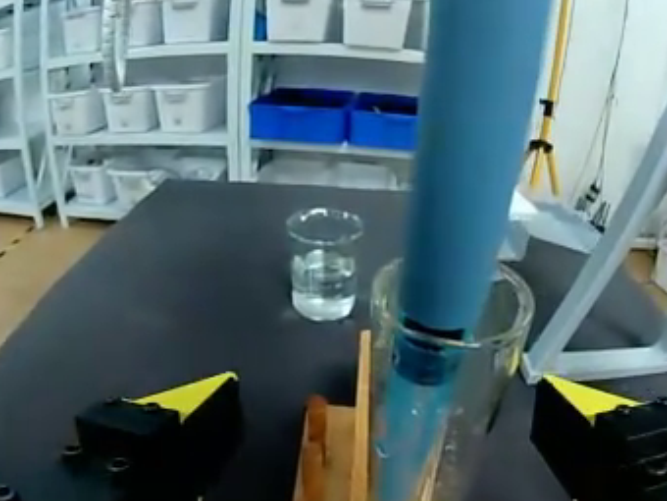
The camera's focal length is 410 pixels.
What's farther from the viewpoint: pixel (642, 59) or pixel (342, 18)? pixel (642, 59)
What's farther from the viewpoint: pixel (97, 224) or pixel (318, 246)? pixel (97, 224)
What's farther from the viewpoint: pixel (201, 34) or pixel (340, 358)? pixel (201, 34)
